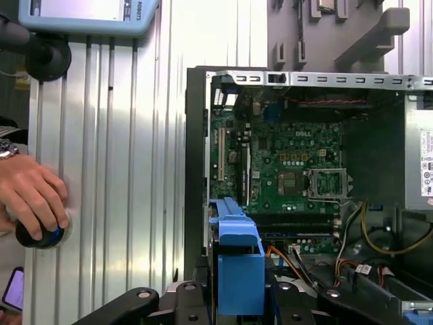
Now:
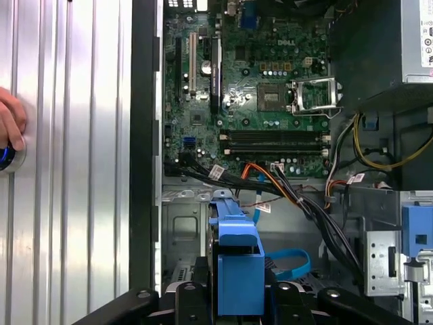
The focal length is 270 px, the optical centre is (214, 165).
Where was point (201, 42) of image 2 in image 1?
[229, 135]
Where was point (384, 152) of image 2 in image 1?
[388, 230]
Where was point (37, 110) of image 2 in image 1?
[81, 186]
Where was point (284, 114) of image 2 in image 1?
[300, 198]
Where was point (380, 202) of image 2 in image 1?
[384, 300]
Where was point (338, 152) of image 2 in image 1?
[347, 232]
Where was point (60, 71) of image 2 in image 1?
[101, 154]
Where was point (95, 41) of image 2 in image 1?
[132, 127]
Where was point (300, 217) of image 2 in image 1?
hidden
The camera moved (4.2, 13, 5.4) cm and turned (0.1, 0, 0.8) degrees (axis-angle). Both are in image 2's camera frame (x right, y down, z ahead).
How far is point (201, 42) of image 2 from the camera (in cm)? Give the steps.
Match in image 1: (229, 135)
Lens distortion: small
Without the rotation = (229, 135) rotated by (-0.1, 0, -0.8) degrees = (229, 135)
Disparity in y = 135 - 42 = 93 px
Pixels from centre = 135 - 165 = -30 px
Depth = (focal length * move down - pixels from centre * move ahead) / disparity = (270 * 13 - (-30) * 5.4) / 93 = (3510 - (-162)) / 93 = 3672 / 93 = 39.5 cm
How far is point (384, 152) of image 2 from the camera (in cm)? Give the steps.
Match in image 1: (388, 230)
Lens distortion: small
Without the rotation = (388, 230) rotated by (-0.1, 0, -0.8) degrees = (389, 228)
Disparity in y = 228 - 152 = 76 px
Pixels from centre = 228 - 165 = 63 px
Depth = (focal length * move down - pixels from centre * move ahead) / disparity = (270 * 13 - 63 * 5.4) / 76 = (3510 - 340.2) / 76 = 3169.8 / 76 = 41.7 cm
